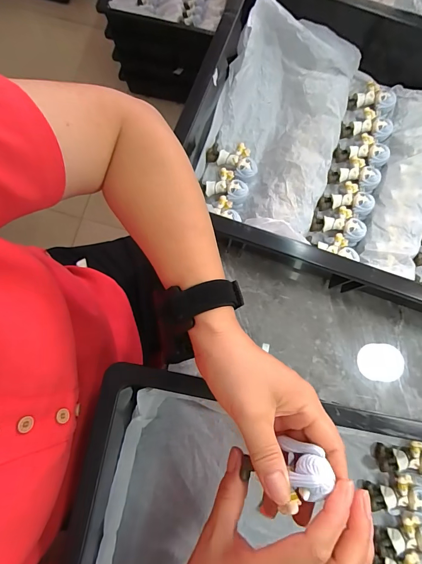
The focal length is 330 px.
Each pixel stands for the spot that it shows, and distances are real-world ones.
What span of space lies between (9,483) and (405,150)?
0.497 metres

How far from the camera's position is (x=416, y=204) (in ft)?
1.240

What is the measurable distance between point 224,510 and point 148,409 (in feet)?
0.460

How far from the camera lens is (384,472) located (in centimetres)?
35.5

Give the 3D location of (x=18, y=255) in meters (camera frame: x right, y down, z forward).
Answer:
(-0.139, -0.019, 0.240)

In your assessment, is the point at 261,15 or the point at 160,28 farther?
the point at 160,28

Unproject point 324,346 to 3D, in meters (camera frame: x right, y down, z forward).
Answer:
(0.131, 0.074, 0.384)

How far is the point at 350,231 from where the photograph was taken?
37.3cm

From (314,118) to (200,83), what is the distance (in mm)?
143

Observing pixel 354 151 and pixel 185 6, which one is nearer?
pixel 354 151

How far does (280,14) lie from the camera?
0.385m

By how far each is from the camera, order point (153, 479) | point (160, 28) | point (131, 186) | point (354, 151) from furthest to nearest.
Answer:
point (160, 28)
point (354, 151)
point (153, 479)
point (131, 186)

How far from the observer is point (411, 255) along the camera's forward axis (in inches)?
14.44

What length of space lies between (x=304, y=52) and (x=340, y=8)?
0.198ft

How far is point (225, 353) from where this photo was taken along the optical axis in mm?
225

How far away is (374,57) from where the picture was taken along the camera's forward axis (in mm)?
426

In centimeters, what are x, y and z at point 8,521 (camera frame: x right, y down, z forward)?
(-13.2, 15.6, 21.7)

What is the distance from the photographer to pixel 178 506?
0.344 meters

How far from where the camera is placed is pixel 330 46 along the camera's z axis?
0.395 meters

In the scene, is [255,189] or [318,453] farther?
[255,189]

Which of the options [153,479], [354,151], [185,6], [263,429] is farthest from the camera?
[185,6]

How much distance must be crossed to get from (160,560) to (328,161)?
0.458 meters

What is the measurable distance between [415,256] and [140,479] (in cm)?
38.3
